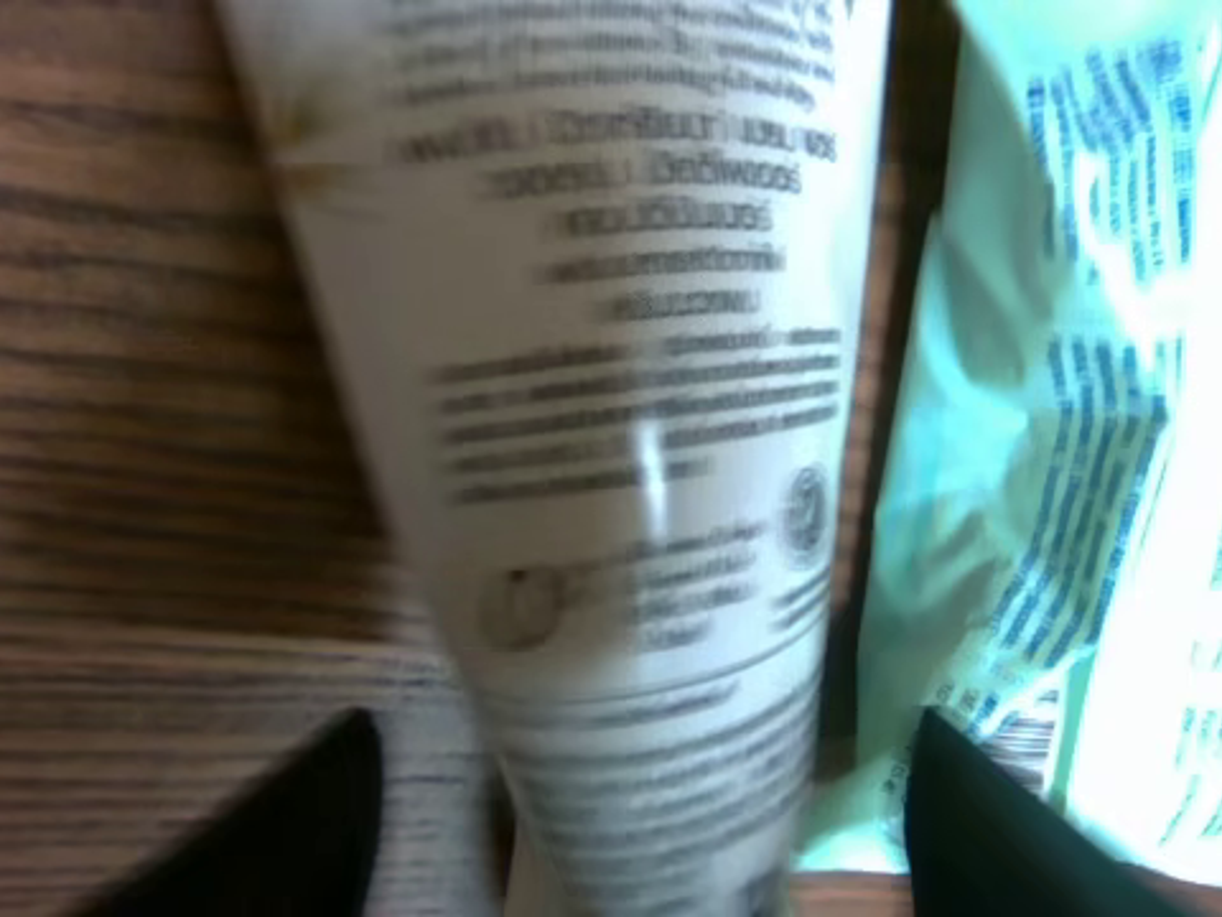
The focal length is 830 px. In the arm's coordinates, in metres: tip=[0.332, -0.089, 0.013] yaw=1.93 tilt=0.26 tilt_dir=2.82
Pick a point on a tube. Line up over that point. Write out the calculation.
Tube: at (571, 166)
Spot straight below the gripper: (621, 752)
Error right in the picture ≈ -0.007 m
Error up in the picture ≈ 0.061 m
Picture right, in the arm's axes = (cos(yaw), sin(yaw)) = (cos(1.93), sin(1.93)) = (-0.352, 0.936)
Picture up, in the arm's axes = (-sin(yaw), cos(yaw)) = (-0.936, -0.352)
Move = error right × picture right + error up × picture up = -0.007 × (-0.352, 0.936) + 0.061 × (-0.936, -0.352) = (-0.055, -0.028) m
Goal = tip + move = (0.332, -0.089) + (-0.055, -0.028) = (0.277, -0.117) m
Distance to move = √((-0.055)² + (-0.028)²) = 0.062 m
Lined up before the move (within 0.02 m)? 0.062 ≥ 0.02, so no
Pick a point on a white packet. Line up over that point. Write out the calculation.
White packet: at (1070, 510)
Spot straight below the gripper: (621, 752)
Error right in the picture ≈ 0.052 m
Error up in the picture ≈ 0.027 m
Picture right, in the arm's axes = (cos(yaw), sin(yaw)) = (cos(1.93), sin(1.93)) = (-0.352, 0.936)
Picture up, in the arm's axes = (-sin(yaw), cos(yaw)) = (-0.936, -0.352)
Move = error right × picture right + error up × picture up = 0.052 × (-0.352, 0.936) + 0.027 × (-0.936, -0.352) = (-0.044, 0.039) m
Goal = tip + move = (0.332, -0.089) + (-0.044, 0.039) = (0.288, -0.050) m
Distance to move = √((-0.044)² + 0.039²) = 0.059 m
Lined up before the move (within 0.02 m)? 0.059 ≥ 0.02, so no
